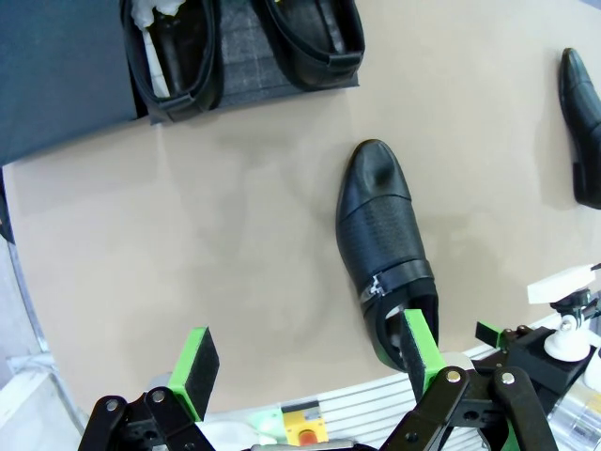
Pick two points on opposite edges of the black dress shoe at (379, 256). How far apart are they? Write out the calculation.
Real size ~ 9.0 cm
Edge pixels: (346, 266), (422, 244)
Size in pixels = sqrt((422 - 346)**2 + (266 - 244)**2) = 79 px
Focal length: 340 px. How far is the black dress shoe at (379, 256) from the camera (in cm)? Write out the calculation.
Distance from the camera = focal length * real size / size in pixels = 340 * 9.0 / 79 = 38.7 cm
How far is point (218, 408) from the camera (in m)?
0.429
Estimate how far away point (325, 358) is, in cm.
43.6
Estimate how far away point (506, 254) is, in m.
0.450
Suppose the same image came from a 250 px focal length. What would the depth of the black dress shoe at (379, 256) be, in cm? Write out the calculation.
Distance from the camera = focal length * real size / size in pixels = 250 * 9.0 / 79 = 28.5 cm
